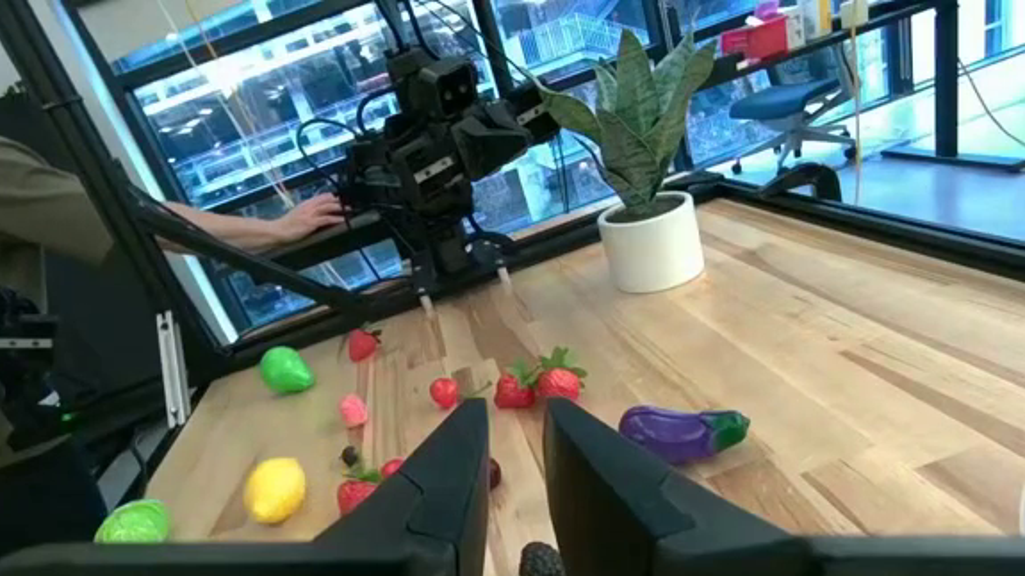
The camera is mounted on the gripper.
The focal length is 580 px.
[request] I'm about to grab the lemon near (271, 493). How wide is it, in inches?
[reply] 1.6
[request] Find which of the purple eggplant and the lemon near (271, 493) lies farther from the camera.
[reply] lemon
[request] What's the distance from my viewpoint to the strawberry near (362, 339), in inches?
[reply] 26.5
